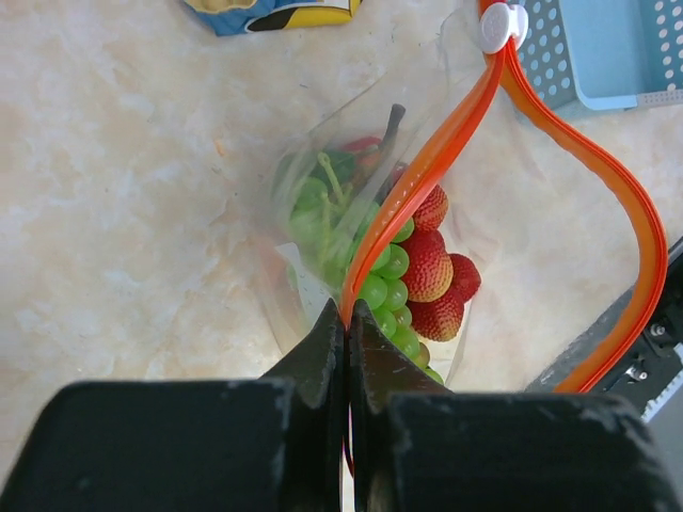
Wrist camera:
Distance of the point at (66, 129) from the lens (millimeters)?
about 307 millimeters

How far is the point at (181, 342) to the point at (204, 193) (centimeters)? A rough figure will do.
about 12 centimeters

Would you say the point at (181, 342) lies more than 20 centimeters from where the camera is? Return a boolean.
true

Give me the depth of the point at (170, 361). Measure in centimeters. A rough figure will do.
about 32 centimeters

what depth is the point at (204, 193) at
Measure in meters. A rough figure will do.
about 0.33 meters

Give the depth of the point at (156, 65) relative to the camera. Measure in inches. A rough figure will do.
about 13 inches

